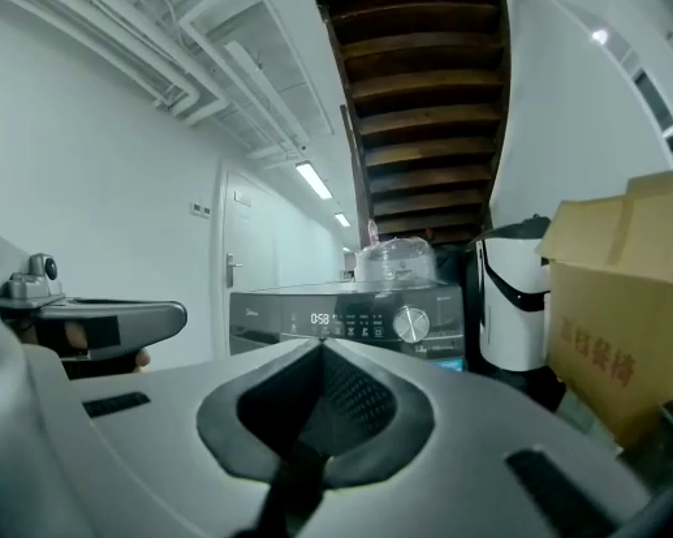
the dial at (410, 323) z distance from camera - 0.348m
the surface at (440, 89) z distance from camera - 0.958m
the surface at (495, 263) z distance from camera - 1.022m
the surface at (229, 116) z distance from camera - 1.441m
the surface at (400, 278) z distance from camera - 1.173m
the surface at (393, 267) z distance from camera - 1.215m
